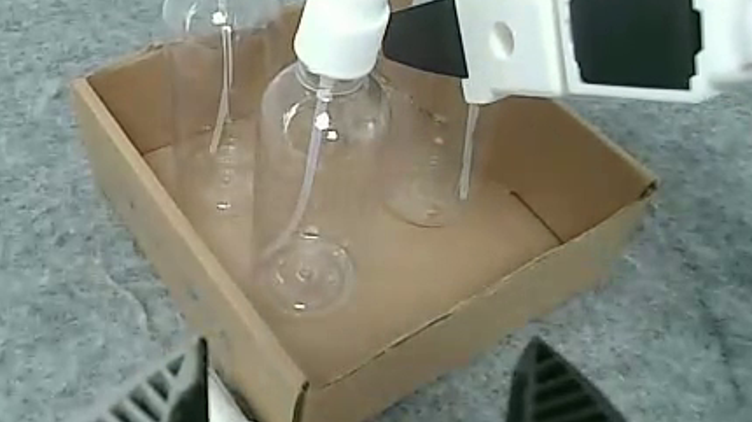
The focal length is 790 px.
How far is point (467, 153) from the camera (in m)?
0.32
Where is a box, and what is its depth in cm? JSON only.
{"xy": [555, 216], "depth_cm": 32.2}
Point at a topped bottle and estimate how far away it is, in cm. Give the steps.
Location: (221, 11)
Endpoints: (165, 28), (279, 19)
Apparent size = sqrt((279 - 165)^2 + (28 - 19)^2) = 114 px
Real size ≈ 3.8 cm
Depth = focal length * real size / apparent size = 790 * 3.8 / 114 = 26.3 cm
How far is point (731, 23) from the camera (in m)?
0.16
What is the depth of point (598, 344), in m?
0.30
